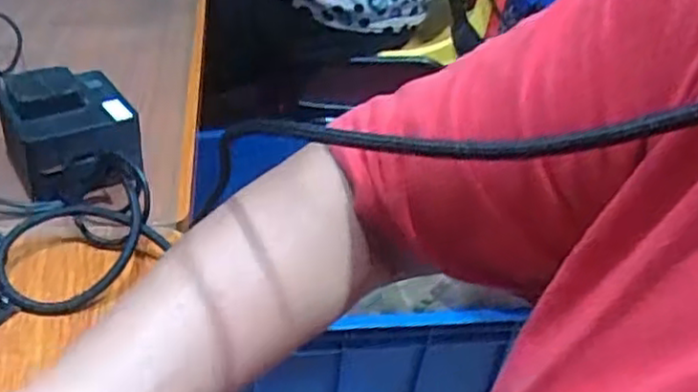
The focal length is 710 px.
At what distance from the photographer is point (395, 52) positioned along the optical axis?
1.137m

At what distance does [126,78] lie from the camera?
618mm

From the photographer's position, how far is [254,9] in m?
1.085

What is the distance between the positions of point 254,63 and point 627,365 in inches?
36.81

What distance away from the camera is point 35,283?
0.354m

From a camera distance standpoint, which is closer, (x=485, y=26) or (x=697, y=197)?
(x=697, y=197)

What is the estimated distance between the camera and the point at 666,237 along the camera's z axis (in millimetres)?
221

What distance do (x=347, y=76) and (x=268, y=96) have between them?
130 millimetres

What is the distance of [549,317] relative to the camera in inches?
10.69

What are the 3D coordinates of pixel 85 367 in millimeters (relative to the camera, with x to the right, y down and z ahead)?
(-92, 60, 243)

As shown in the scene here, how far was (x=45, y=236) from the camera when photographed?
384mm

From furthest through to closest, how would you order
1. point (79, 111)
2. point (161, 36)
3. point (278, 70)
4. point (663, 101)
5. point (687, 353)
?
point (278, 70)
point (161, 36)
point (79, 111)
point (663, 101)
point (687, 353)

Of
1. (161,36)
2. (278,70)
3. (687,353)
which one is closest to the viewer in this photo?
(687,353)

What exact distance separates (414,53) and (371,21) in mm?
87

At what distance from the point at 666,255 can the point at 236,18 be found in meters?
0.958

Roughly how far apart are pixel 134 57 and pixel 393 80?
0.582 m

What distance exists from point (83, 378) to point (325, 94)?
3.070 feet

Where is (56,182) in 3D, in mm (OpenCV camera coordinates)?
(-173, -8, 406)

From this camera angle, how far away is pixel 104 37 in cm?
63.0

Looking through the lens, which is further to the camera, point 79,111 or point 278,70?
point 278,70

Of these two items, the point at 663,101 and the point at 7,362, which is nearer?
the point at 663,101

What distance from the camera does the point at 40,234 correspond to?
38.5 cm

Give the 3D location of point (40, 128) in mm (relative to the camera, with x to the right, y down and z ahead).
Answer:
(-181, -40, 400)
